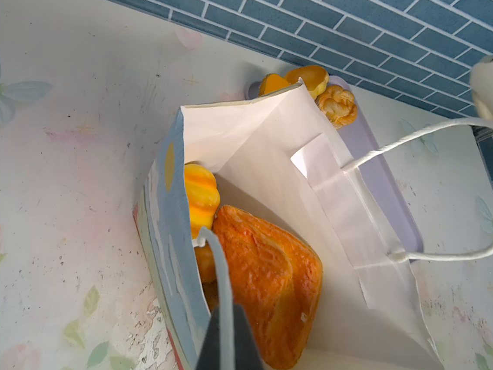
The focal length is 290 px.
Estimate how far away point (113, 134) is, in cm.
44.2
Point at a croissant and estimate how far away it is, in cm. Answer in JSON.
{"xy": [264, 283], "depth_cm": 24.8}
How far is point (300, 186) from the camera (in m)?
0.256
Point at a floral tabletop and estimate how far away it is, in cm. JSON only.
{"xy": [23, 157], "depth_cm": 38.7}
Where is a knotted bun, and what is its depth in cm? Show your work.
Pixel: (339, 105)
Edge pixels: (326, 89), (353, 122)
Apparent size = √((353 - 326)² + (122 - 89)²) = 43 px
Physical size ≈ 8.3 cm
Distance = focal length · physical size / apparent size = 290 · 8.3 / 43 = 56.0 cm
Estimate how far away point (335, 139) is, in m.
0.230
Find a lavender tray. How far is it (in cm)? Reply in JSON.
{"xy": [388, 188], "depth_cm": 61.2}
